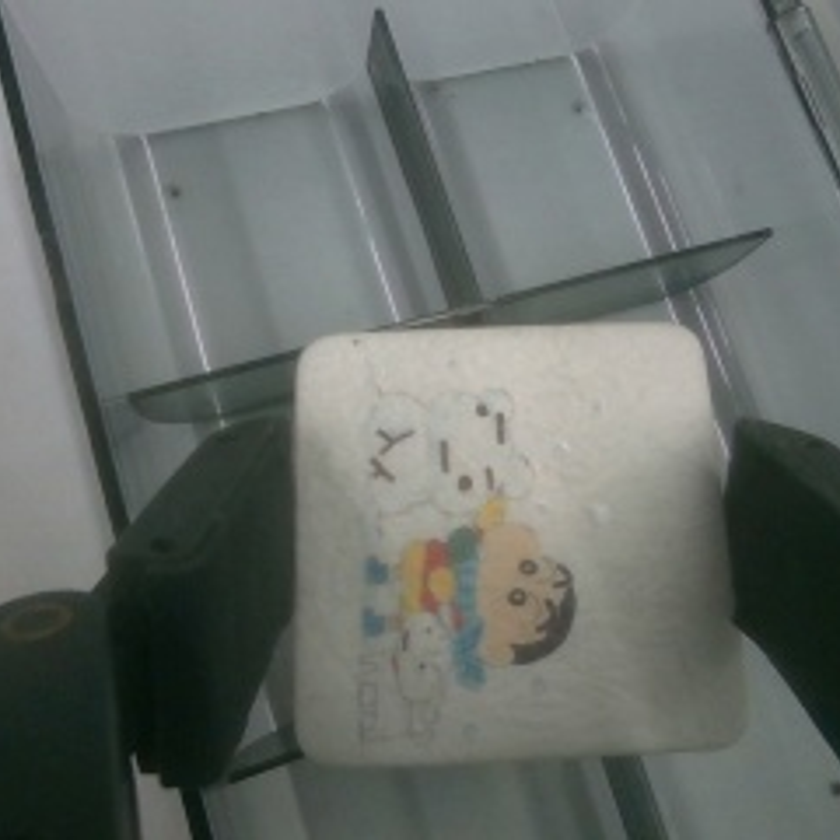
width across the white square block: 50 mm.
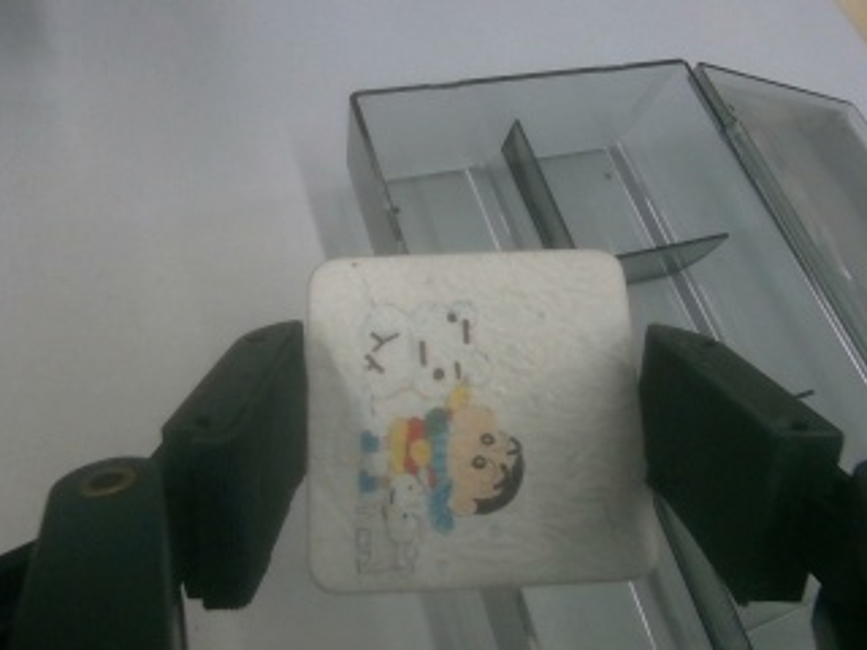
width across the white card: 50 mm.
